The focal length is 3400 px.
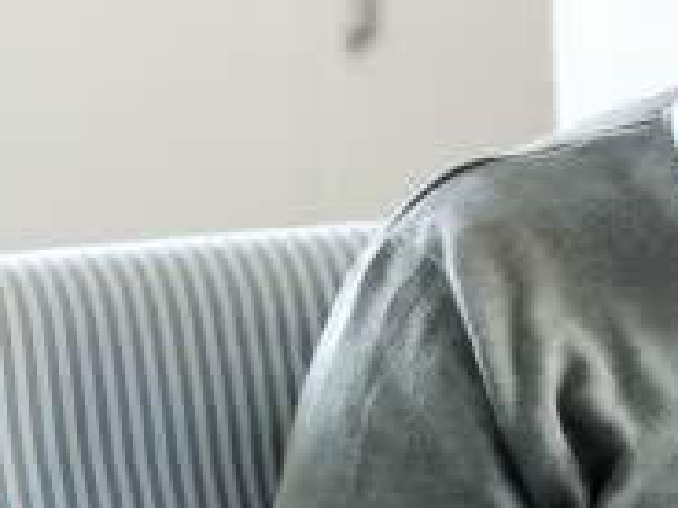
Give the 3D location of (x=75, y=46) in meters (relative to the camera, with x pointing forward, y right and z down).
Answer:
(3.58, -0.27, -0.22)

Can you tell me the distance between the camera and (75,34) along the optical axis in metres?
3.58

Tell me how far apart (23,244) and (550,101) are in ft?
2.26

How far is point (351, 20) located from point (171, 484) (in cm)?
206

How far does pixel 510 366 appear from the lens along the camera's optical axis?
4.97 feet

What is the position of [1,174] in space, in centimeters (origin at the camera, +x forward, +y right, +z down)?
(356, -35, -8)

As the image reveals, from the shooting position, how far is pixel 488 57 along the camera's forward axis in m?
3.88

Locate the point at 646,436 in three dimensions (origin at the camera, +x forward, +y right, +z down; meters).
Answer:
(1.53, 0.14, 0.08)

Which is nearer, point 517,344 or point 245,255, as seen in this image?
point 517,344

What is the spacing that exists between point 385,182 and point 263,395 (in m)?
2.04

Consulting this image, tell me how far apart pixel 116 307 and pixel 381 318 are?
0.79ft

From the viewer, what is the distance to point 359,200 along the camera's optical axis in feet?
12.4

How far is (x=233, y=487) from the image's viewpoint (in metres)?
1.75

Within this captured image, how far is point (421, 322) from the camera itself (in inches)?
60.6

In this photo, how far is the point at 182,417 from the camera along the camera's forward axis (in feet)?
5.73

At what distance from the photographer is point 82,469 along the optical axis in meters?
1.72

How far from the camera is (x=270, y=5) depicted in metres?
3.69

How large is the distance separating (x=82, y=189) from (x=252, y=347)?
73.1 inches

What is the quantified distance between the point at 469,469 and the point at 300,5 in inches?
88.4
